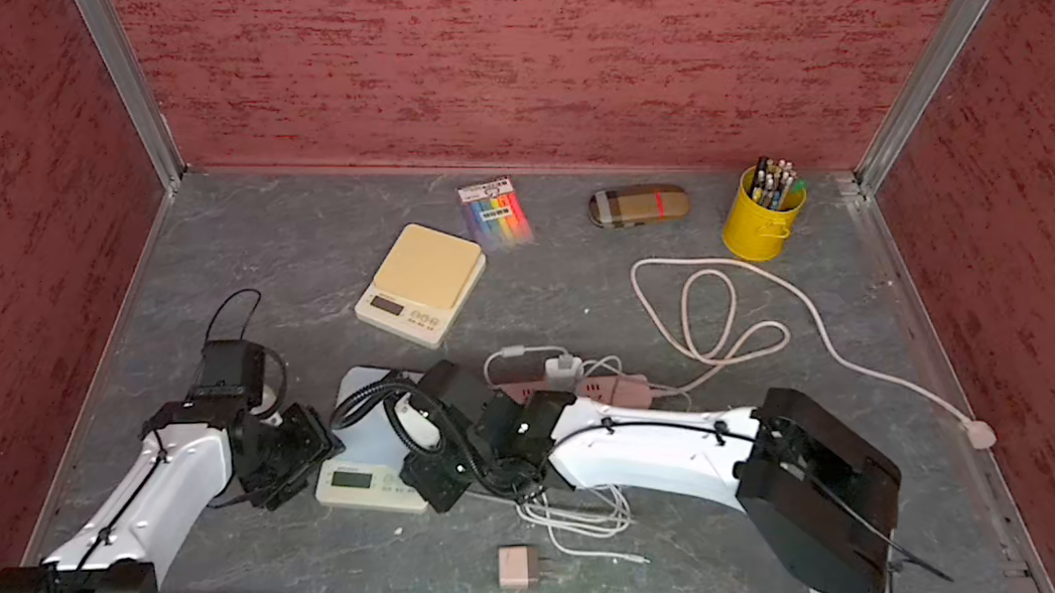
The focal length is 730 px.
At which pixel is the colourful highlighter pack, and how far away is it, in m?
(495, 217), 1.156 m
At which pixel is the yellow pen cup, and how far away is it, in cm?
(766, 201), 102.3 cm
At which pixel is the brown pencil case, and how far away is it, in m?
(626, 204), 1.161 m
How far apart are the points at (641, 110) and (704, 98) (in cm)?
10.0
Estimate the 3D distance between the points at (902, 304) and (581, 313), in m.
0.500
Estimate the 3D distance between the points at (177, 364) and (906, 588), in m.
0.941
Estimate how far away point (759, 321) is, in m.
1.046
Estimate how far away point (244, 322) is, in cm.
104.6
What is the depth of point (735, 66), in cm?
110.3
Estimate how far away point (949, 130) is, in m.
1.077
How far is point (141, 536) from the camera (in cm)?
47.5
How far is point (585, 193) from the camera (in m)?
1.196
